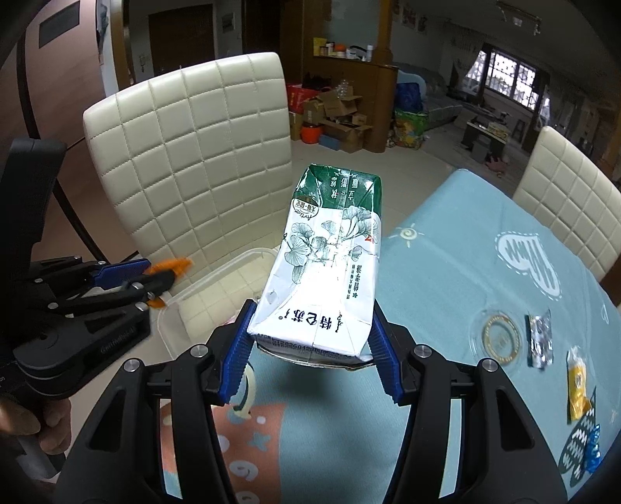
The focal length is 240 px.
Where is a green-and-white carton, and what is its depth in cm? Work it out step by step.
Pixel: (330, 264)
Edge pixels: (275, 261), (377, 270)
Size in the image = √((377 − 275)² + (270 − 261)²) = 102 px
Physical size ≈ 4.8 cm
Depth = focal length × physical size ÷ size in the image = 240 × 4.8 ÷ 102 = 11.3 cm
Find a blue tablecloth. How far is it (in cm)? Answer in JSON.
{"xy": [446, 271], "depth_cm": 25.3}
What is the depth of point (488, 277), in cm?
24.6
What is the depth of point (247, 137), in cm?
42.4
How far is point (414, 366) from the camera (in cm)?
6.7
